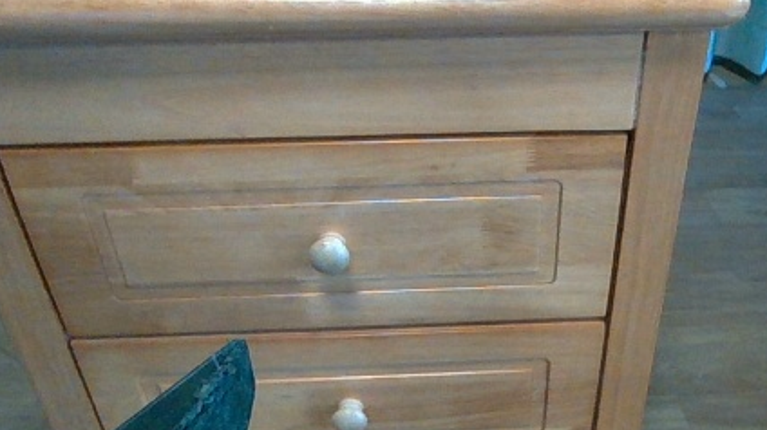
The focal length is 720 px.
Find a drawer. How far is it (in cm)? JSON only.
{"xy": [156, 241], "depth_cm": 45.3}
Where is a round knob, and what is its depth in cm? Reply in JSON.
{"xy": [328, 252], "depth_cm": 44.7}
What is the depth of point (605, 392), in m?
0.556
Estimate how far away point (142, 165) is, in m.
0.424
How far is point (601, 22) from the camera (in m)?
0.388
